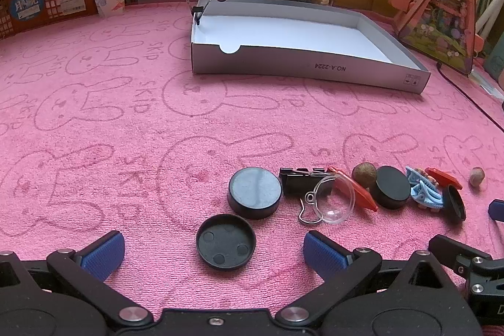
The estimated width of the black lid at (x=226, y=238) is 3.4 centimetres.
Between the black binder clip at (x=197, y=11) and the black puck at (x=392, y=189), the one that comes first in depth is the black puck.
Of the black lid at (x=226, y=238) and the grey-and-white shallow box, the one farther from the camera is the grey-and-white shallow box.
